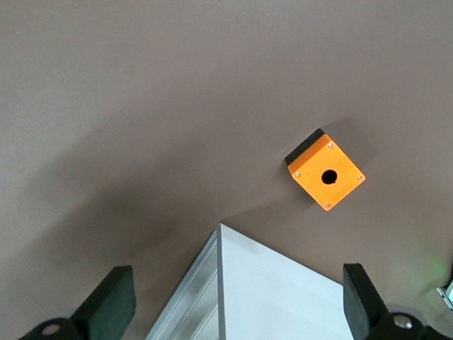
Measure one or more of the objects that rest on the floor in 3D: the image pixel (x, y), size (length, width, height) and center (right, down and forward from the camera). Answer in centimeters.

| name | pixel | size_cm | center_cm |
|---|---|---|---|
| orange cube | [319, 165] | [8.3, 7.1, 6.1] | [13.3, -0.5, 49.2] |

